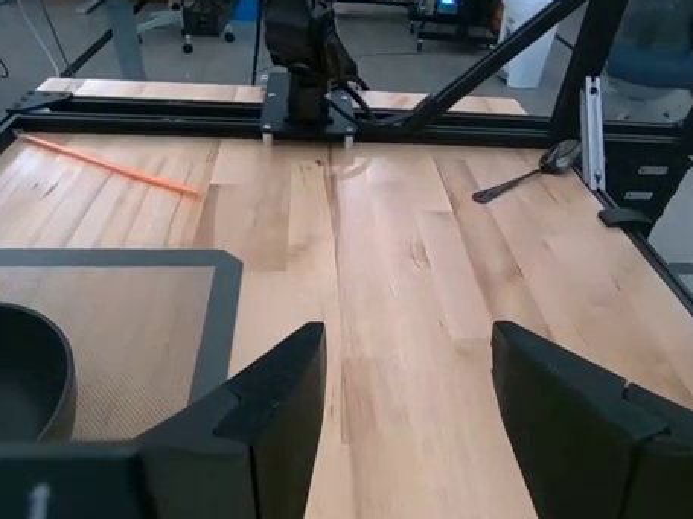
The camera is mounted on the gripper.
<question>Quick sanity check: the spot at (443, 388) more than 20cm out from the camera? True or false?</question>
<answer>True</answer>
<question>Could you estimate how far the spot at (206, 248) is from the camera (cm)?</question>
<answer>Approx. 48.4cm</answer>
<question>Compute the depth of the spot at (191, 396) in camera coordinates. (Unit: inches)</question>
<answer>Approx. 14.0in</answer>
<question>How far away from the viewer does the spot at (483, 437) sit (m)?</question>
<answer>Approx. 0.345m</answer>
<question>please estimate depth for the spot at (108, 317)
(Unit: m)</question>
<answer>Approx. 0.409m</answer>
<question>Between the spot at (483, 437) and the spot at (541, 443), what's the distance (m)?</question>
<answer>Approx. 0.289m</answer>
